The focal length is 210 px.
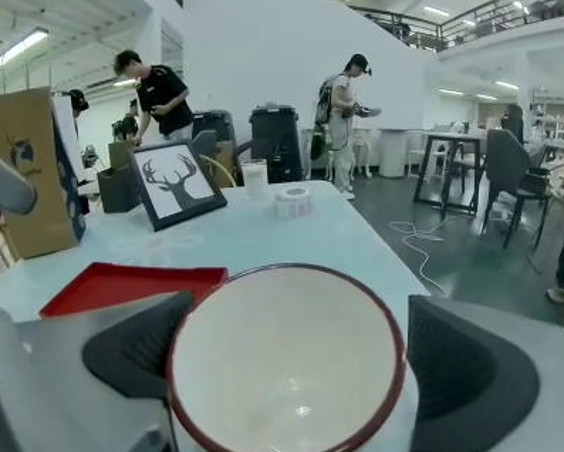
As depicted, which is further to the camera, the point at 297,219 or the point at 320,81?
the point at 320,81

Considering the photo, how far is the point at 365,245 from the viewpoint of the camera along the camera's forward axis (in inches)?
10.36

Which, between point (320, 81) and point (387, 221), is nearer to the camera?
point (387, 221)

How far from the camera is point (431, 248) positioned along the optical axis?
4.248ft

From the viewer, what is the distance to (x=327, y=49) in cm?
242.1

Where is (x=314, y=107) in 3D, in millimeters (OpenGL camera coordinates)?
(449, 1683, -2746)

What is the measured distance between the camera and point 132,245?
31.7 centimetres

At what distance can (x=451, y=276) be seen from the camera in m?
1.03

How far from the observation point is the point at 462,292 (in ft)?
3.00

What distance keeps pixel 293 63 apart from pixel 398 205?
2386 mm

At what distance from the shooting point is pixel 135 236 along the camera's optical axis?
34.4 centimetres

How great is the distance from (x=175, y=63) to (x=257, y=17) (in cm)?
142.9

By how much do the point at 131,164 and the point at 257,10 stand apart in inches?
133.84

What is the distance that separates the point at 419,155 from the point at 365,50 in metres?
1.80

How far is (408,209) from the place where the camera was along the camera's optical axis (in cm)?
183.8

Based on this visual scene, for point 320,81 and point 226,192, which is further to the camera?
point 320,81

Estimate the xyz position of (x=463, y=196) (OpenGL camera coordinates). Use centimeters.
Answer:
(200.4, 26.6, -189.8)

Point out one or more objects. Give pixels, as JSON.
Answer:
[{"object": "cup", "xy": [284, 370]}]
